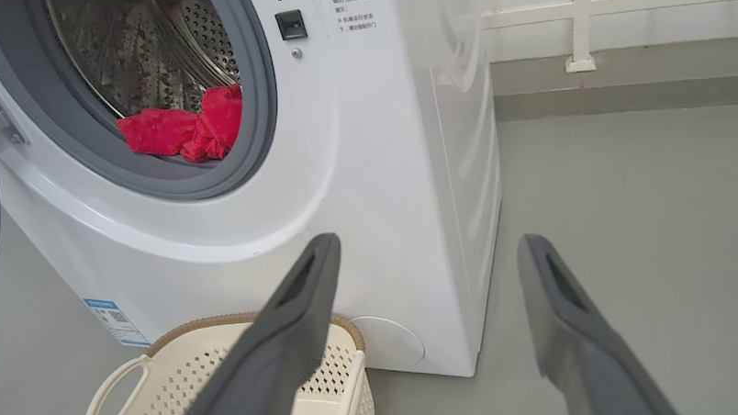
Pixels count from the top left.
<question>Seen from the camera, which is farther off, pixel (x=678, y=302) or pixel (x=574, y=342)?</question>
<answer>Pixel (x=678, y=302) is the farther one.</answer>
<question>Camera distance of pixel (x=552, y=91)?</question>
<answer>It's roughly 1140 mm from the lens.</answer>
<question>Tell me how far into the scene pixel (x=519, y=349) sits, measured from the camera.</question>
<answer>Maybe 624 mm.</answer>
